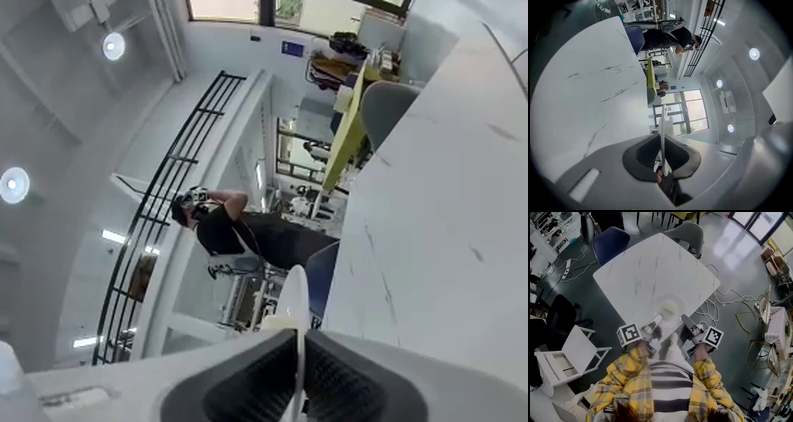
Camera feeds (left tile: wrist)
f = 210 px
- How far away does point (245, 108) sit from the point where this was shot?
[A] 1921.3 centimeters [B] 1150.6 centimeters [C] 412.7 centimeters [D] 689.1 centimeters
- C
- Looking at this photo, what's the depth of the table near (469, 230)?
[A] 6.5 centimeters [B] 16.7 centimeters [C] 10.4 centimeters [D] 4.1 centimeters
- B
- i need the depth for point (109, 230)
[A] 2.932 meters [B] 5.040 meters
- B
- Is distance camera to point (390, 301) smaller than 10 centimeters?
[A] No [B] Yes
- A
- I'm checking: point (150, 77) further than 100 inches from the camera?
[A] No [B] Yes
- B
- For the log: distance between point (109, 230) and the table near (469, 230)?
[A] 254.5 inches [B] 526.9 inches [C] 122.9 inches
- A
